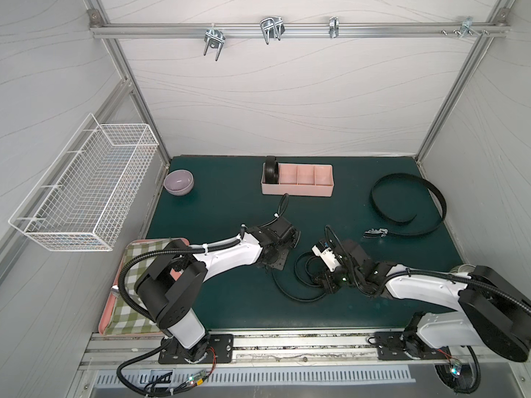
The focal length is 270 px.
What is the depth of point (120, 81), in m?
0.922
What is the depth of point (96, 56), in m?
0.809
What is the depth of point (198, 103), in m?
1.038
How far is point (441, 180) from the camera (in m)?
1.121
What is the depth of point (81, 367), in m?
0.723
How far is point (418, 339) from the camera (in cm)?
64.9
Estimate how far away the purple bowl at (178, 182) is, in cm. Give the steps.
Real size ≈ 12.3 cm
Edge pixels: (164, 182), (193, 182)
Size in the image = 193 − 164 = 29 px
Distance from the camera = focal length × real size ÷ size in the image = 270 × 12.3 ÷ 29 = 114.5 cm
